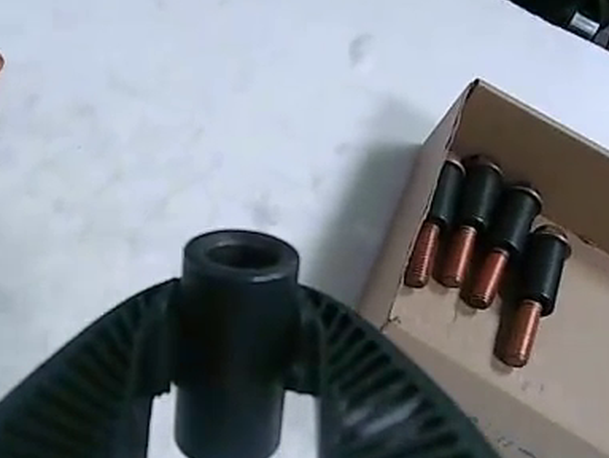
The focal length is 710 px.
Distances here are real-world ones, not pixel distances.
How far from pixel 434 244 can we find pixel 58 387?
0.23 m

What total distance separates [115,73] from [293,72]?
0.09 m

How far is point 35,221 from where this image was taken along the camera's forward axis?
26.9cm

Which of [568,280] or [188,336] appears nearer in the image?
[188,336]

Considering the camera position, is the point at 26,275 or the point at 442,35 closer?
the point at 26,275

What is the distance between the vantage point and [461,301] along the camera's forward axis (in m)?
0.32

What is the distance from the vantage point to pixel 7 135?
0.28m

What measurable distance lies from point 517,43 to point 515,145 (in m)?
0.13

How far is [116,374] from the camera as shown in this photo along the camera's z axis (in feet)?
0.34

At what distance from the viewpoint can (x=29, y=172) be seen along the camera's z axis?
279 millimetres

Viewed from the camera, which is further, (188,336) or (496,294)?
(496,294)

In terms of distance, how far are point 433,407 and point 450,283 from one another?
218 millimetres

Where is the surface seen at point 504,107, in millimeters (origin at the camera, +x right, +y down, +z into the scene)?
(91, -56, 329)

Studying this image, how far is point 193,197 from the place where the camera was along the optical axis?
0.980 ft

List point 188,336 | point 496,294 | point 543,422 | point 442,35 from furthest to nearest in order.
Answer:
1. point 442,35
2. point 496,294
3. point 543,422
4. point 188,336

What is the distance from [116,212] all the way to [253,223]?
57 mm

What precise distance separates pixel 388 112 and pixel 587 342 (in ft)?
0.47

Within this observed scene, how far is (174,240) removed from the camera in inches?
11.21

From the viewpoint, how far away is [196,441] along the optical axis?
0.13 metres

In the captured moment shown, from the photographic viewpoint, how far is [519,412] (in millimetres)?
246

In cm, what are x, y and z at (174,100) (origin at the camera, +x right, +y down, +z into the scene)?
(-6.0, -5.9, 32.4)

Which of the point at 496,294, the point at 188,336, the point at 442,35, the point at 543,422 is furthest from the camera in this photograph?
the point at 442,35

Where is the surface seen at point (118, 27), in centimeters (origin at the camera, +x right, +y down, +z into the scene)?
(-8.9, -9.7, 33.7)
